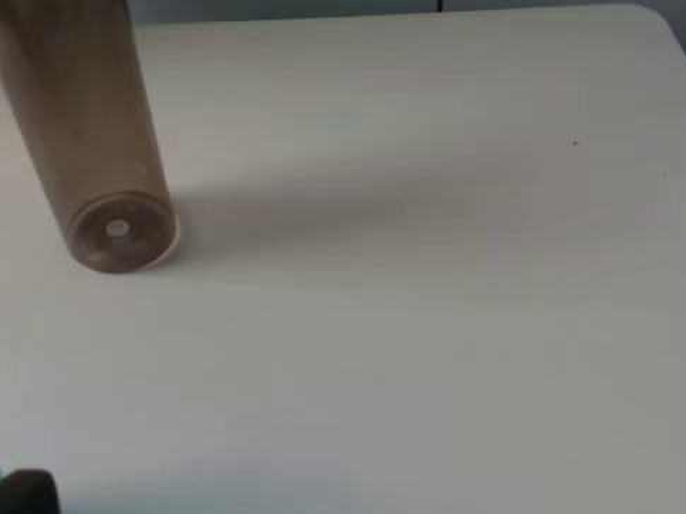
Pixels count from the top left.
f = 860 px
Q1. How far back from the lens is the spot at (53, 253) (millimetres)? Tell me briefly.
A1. The depth of the spot at (53, 253) is 496 mm.

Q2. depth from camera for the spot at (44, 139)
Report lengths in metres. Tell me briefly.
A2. The spot at (44, 139) lies at roughly 0.407 m from the camera.

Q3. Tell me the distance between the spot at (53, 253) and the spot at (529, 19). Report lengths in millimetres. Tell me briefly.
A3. Measured point to point, the spot at (53, 253) and the spot at (529, 19) are 394 mm apart.

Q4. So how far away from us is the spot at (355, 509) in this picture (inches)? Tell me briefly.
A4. The spot at (355, 509) lies at roughly 15.5 in from the camera.

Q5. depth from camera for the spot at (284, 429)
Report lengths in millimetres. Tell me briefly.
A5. The spot at (284, 429) has a depth from the camera of 421 mm.

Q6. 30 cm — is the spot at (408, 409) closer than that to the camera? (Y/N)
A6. N

